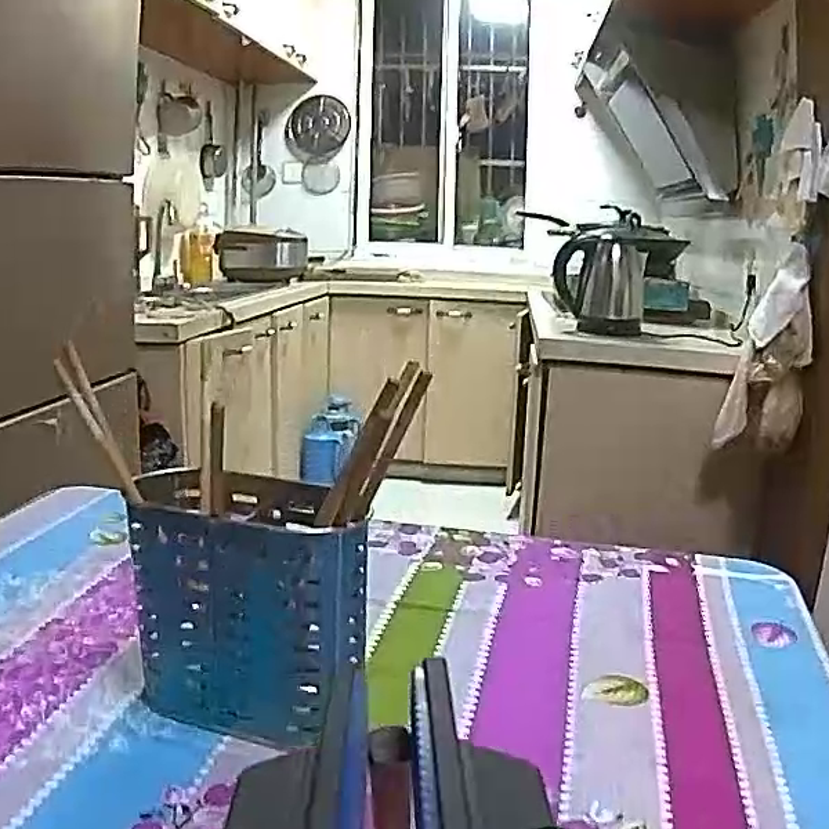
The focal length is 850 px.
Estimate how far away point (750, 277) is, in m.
2.05
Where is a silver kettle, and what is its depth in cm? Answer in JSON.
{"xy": [596, 270], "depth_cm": 185.2}
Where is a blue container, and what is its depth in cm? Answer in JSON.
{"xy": [250, 607], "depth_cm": 46.5}
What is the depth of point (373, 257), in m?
3.65
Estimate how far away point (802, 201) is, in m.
1.41
